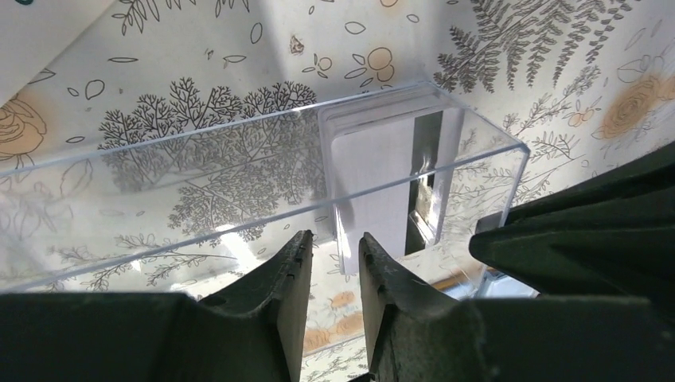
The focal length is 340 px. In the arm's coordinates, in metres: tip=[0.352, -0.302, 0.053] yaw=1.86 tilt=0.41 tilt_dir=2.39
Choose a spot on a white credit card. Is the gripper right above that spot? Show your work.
White credit card: pixel (43, 24)
Where the gripper would land: (309, 188)
Offset right in the picture ≈ -0.079 m
Offset up in the picture ≈ 0.084 m
Picture right, in the arm's axes = (cos(yaw), sin(yaw)) = (cos(1.86), sin(1.86)) = (-0.285, 0.958)
Picture up, in the arm's axes = (-sin(yaw), cos(yaw)) = (-0.958, -0.285)
Move = offset right × picture right + offset up × picture up = -0.079 × (-0.285, 0.958) + 0.084 × (-0.958, -0.285) = (-0.058, -0.100) m
Goal = tip + move = (0.352, -0.302) + (-0.058, -0.100) = (0.294, -0.402) m
Distance to move = √((-0.058)² + (-0.100)²) = 0.116 m
Lined up (within 0.02 m)? 0.116 ≥ 0.02, so no
